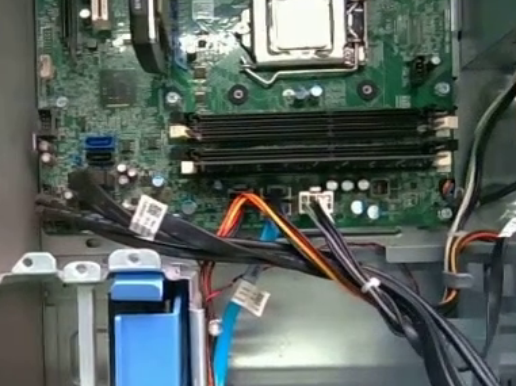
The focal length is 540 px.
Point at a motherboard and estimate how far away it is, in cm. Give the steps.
Pixel: (216, 65)
Edge pixels: (38, 81), (453, 81)
Span in pixels = 453 − 38 = 415 px
True span ≈ 24.4 cm
Distance from the camera = focal length × true span / span in pixels = 540 × 24.4 / 415 = 31.7 cm
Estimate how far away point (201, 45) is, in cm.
31.4
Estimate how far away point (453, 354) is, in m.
0.241
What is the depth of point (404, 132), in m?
0.305
